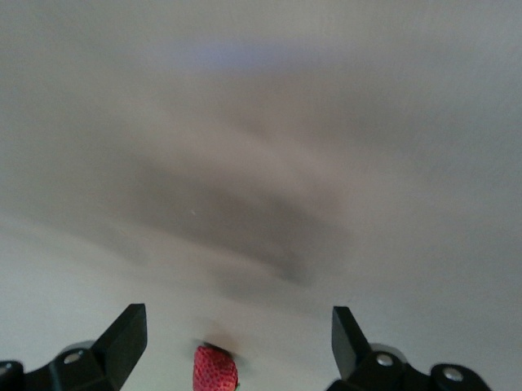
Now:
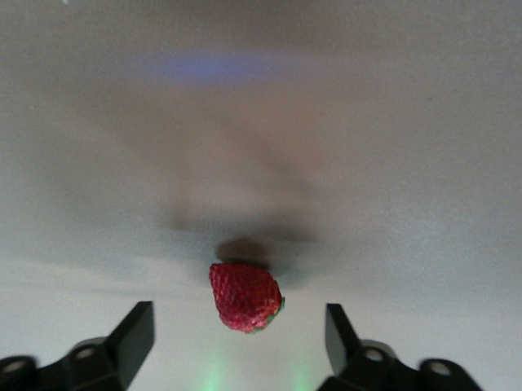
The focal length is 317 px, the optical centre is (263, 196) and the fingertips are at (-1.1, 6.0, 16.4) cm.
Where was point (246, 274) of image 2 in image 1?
[221, 360]
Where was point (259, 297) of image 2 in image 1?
[225, 380]
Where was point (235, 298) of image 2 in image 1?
[209, 377]
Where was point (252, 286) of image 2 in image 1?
[222, 370]
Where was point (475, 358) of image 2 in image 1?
out of view
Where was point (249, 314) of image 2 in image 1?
[216, 388]
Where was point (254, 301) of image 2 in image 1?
[220, 382]
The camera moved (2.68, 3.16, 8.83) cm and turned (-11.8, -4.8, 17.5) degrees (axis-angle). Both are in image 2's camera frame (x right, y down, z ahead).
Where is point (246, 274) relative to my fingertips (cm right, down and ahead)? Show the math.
Same point in image 1: (221, 360)
Lens distortion: small
With the camera's turn undone = (221, 360) rotated by (11.8, 4.8, -17.5) degrees = (287, 286)
Shift in x = 287 - 246 = 41 px
Pixels from centre = 287 - 263 = 24 px
Depth = (focal length · move right - pixels from centre · move ahead) / shift = (317 · 2.68 - 24 · 8.83) / 41 = (849.56 - 211.92) / 41 = 637.64 / 41 = 15.6 cm
Right of the camera = (x - centre x) · depth / focal length = (246 - 263) · 15.6 / 317 = -0.8 cm
Down from the camera = (y - centre y) · depth / focal length = (274 - 196) · 15.6 / 317 = 3.8 cm
Offset = (right, down, depth) - fingertips = (-0.8, 3.8, 15.6) - (-1.1, 6.0, 16.4) = (0.3, -2.2, -0.8) cm
Would the fingertips close on that exact spot? no
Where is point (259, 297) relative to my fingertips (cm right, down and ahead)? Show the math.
Same point in image 1: (225, 380)
Lens distortion: small
With the camera's turn undone = (225, 380) rotated by (11.8, 4.8, -17.5) degrees = (296, 301)
Shift in x = 296 - 259 = 37 px
Pixels from centre = 296 - 263 = 33 px
Depth = (focal length · move right - pixels from centre · move ahead) / shift = (317 · 2.68 - 33 · 8.83) / 37 = (849.56 - 291.39) / 37 = 558.17 / 37 = 15.1 cm
Right of the camera = (x - centre x) · depth / focal length = (259 - 263) · 15.1 / 317 = -0.2 cm
Down from the camera = (y - centre y) · depth / focal length = (297 - 196) · 15.1 / 317 = 4.8 cm
Offset = (right, down, depth) - fingertips = (-0.2, 4.8, 15.1) - (-1.1, 6.0, 16.4) = (0.9, -1.2, -1.3) cm
Would the fingertips close on that exact spot? maybe
